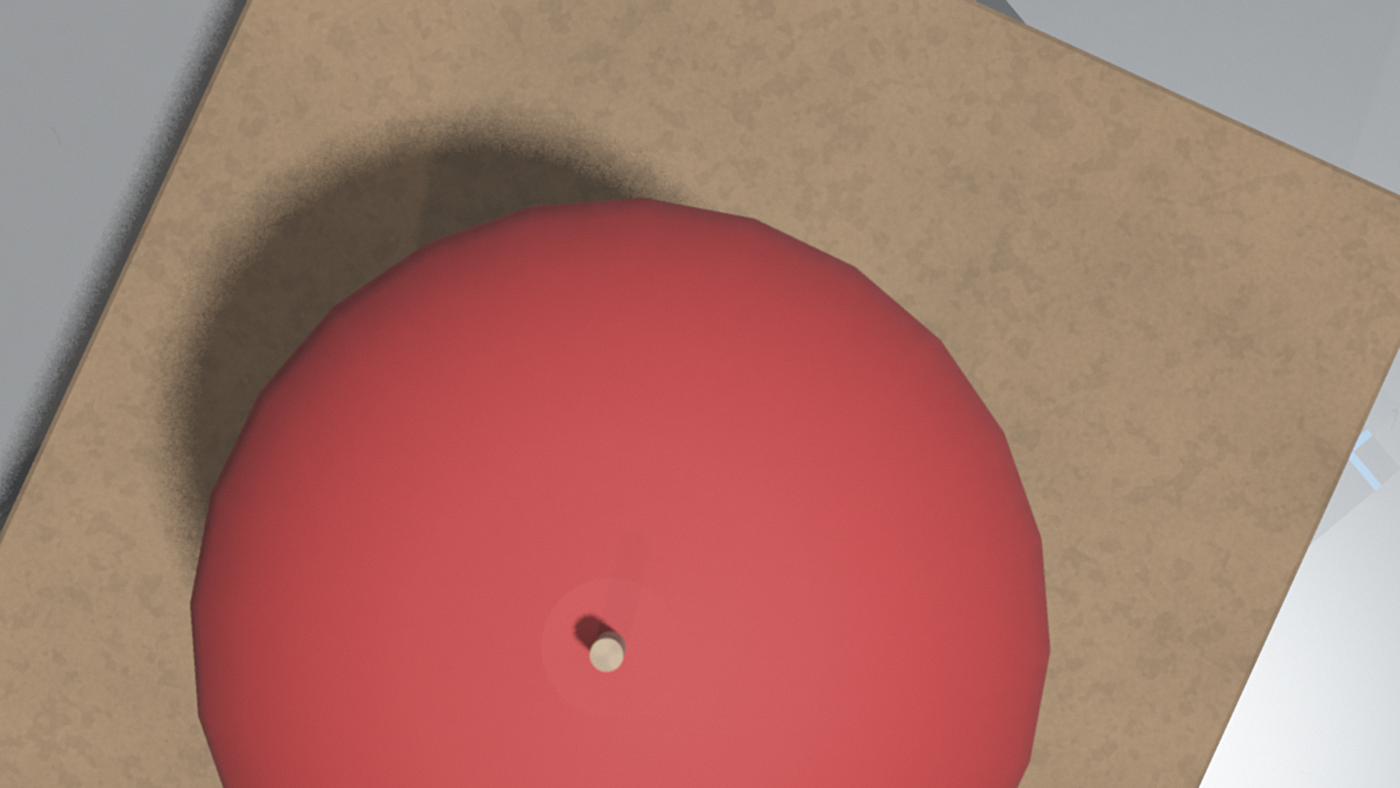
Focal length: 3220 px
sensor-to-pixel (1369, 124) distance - 53.5 centimeters
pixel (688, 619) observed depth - 25.3 centimeters
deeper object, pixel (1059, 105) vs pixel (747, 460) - pixel (1059, 105)
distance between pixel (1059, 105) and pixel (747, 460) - 18.8 centimeters
